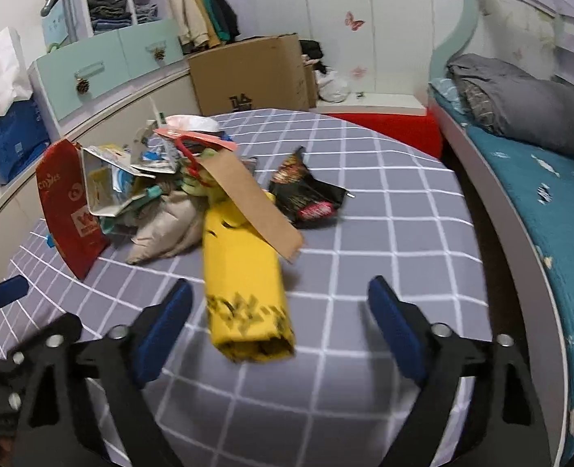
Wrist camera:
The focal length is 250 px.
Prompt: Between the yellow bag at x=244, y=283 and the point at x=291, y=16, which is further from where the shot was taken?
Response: point at x=291, y=16

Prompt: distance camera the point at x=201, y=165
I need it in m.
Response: 0.126

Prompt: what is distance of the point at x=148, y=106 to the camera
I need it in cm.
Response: 73.6

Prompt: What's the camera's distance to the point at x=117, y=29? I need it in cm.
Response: 54.8

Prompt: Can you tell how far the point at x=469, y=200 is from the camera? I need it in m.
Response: 1.121

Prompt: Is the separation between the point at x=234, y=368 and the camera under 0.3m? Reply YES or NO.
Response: YES

